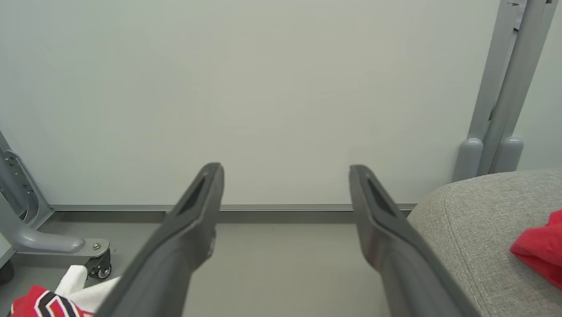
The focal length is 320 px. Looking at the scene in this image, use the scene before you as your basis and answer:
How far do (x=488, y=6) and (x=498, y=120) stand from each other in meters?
0.198

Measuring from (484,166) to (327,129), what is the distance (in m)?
0.304

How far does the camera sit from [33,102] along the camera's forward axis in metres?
0.593

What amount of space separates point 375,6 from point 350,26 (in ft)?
0.143

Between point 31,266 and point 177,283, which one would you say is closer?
point 177,283

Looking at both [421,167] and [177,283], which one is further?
[421,167]

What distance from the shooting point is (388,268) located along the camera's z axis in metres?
0.078

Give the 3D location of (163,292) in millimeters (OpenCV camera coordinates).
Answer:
(-26, 29, 68)

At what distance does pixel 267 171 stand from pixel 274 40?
0.854 feet

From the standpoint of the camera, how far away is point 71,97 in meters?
0.582

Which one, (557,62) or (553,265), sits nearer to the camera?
(553,265)

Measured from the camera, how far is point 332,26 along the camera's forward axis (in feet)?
1.580

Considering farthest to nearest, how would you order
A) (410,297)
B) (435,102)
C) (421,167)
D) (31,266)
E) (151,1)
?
(31,266)
(421,167)
(435,102)
(151,1)
(410,297)

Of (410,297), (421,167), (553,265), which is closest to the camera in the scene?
(410,297)

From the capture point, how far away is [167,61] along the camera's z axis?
20.88 inches

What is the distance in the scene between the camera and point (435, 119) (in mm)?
554

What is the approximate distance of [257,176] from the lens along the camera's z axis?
65.3 centimetres

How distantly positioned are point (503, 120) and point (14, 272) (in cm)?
104.5

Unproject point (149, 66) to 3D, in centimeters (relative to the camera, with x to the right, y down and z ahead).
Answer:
(-22.9, -16.1, 53.8)

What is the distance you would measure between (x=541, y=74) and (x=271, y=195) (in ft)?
1.712

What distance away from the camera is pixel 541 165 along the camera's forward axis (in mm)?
585

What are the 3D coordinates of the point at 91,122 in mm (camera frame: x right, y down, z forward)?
(-377, -71, 611)

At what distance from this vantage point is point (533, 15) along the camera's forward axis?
0.453 meters
